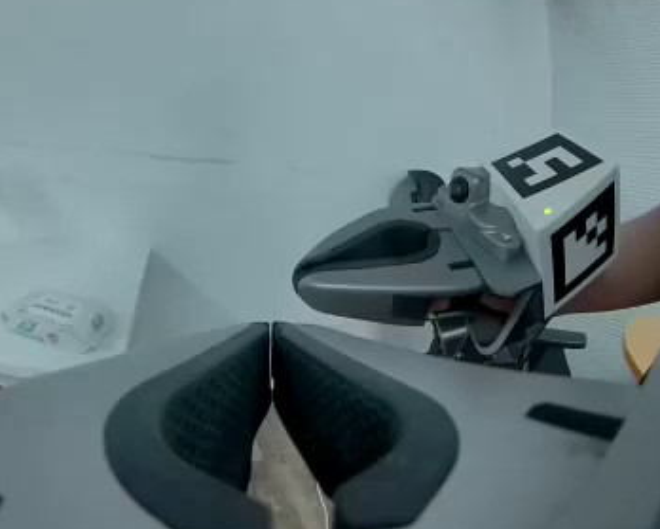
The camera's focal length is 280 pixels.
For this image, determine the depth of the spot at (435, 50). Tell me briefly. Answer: Around 129.9 centimetres.
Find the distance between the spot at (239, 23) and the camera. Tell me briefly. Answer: Looks like 81.1 centimetres.
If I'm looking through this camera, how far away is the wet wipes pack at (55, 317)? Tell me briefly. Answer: It's about 42.2 centimetres away.
